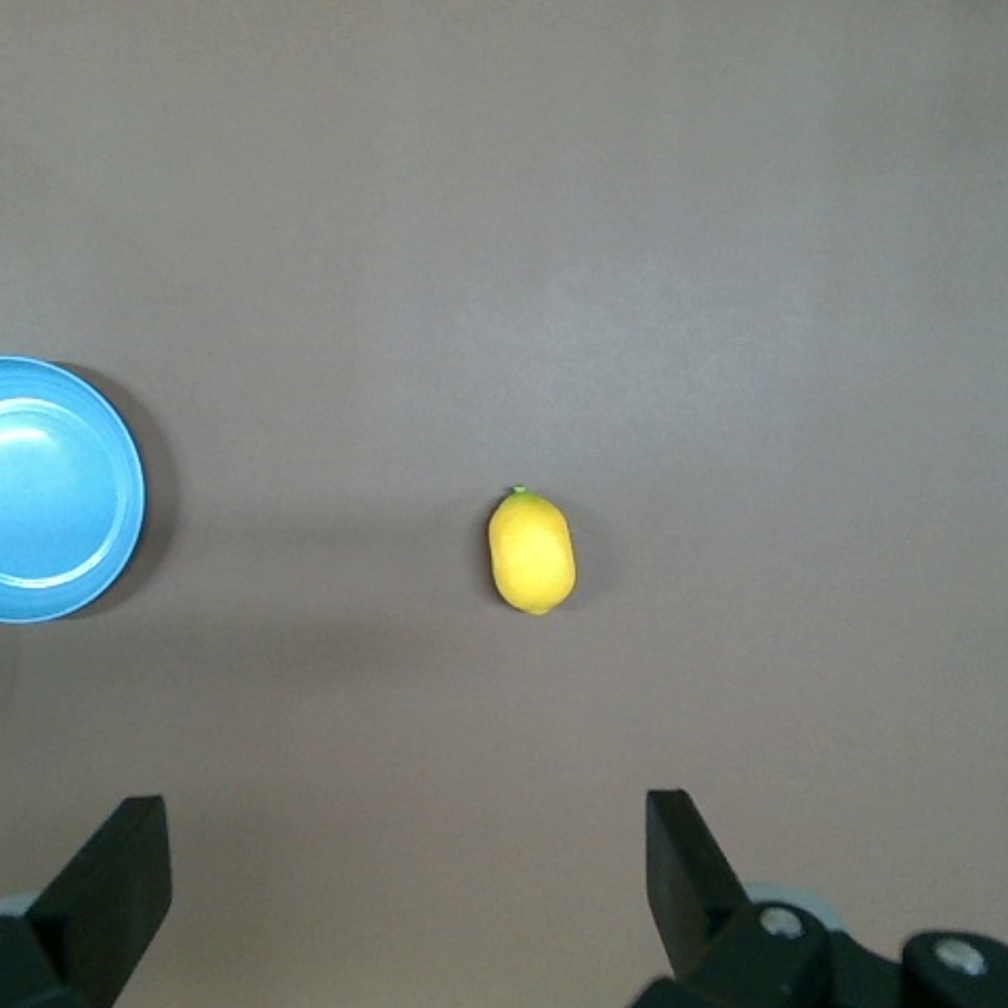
Of the lemon and the blue plate at pixel [11, 481], which is smaller once you account for perspective?
=> the lemon
is the lemon left or right of the blue plate at pixel [11, 481] in this picture?
=> right
